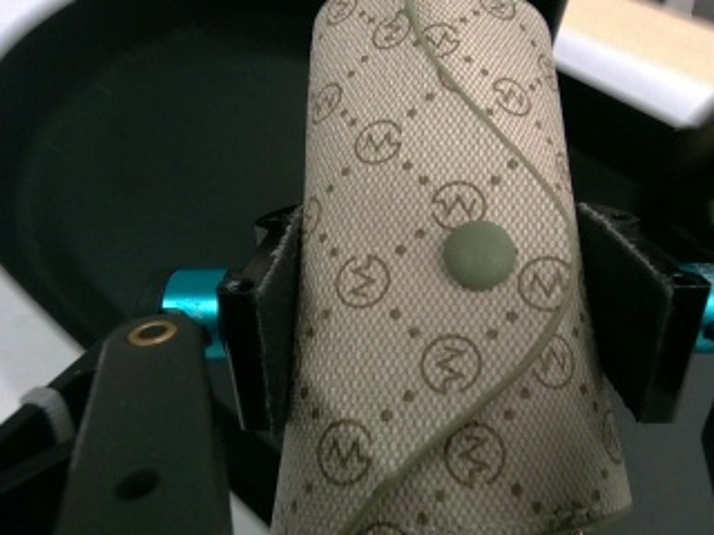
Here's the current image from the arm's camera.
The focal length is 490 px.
(1) Judge whether the spot at (322, 315) lies more than 0.04 meters away from the camera. Write 1 for yes and 0 for no.
Solution: 1
(2) The spot at (382, 88) and the spot at (498, 444): which one is nearer to the camera?
Solution: The spot at (498, 444).
(3) What distance is the spot at (329, 449) from the camera at?
Solution: Around 0.079 meters.
(4) How far does the camera sit from the spot at (701, 511)?
Solution: Around 0.115 meters.
(5) Estimate how far from the lens the spot at (244, 83) is.
Solution: Around 0.190 meters.
(6) Give the depth of the spot at (648, 257) relative to the camera.
Solution: Around 0.076 meters.
